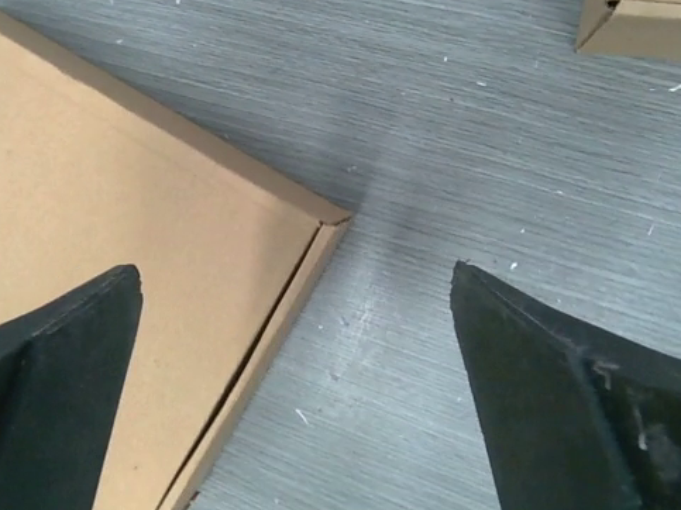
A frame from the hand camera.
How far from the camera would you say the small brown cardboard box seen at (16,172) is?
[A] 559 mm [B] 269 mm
[B]
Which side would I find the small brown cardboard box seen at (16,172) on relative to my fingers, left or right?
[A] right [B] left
[B]
